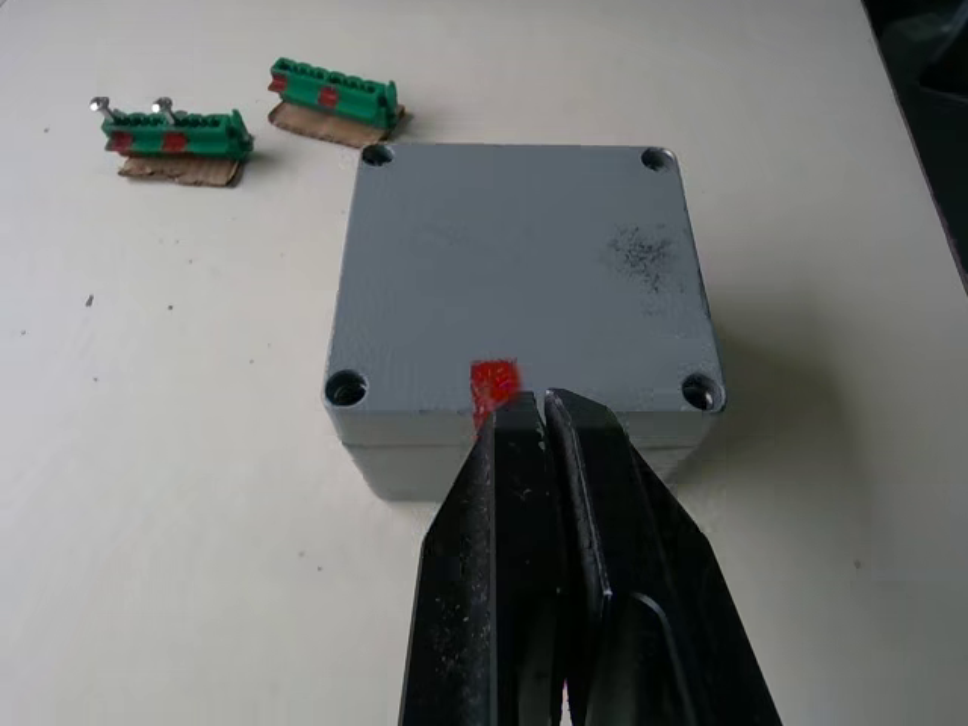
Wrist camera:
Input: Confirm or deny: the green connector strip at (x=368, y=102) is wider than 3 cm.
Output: no
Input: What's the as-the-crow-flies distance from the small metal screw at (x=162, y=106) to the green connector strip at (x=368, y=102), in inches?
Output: 2.8
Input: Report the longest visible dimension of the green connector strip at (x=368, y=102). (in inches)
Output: 1.9
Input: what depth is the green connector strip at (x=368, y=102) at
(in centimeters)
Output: 21.9
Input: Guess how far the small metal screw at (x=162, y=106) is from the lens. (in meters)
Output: 0.202
